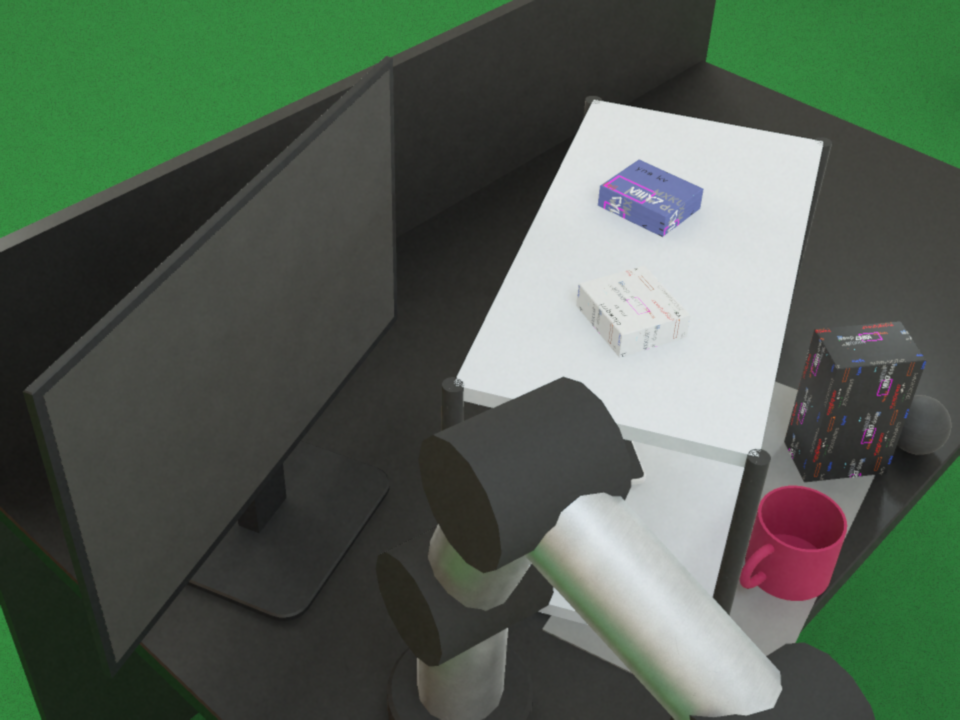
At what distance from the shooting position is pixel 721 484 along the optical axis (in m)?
1.353

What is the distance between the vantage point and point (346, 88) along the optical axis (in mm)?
1491

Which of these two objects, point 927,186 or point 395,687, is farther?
point 927,186

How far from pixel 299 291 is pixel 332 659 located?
351 mm

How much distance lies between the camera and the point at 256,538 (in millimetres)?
1287

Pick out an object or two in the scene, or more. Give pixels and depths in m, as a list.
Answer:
- box [650, 197]: 1.253 m

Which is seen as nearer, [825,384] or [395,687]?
[395,687]

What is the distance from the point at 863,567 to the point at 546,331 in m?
1.244

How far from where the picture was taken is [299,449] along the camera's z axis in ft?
4.542

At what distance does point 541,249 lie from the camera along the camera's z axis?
1.226 metres

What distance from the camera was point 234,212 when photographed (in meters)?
1.035

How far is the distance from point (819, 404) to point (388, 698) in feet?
1.792

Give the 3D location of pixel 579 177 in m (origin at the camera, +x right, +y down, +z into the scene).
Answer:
(0.105, -0.193, 1.324)

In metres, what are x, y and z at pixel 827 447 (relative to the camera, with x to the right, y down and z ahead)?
(0.374, 0.094, 1.347)

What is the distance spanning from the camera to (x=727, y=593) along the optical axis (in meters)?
1.123

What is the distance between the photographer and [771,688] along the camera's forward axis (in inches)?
33.41

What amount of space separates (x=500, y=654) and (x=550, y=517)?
0.283 meters

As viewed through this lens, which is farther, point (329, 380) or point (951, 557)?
point (951, 557)
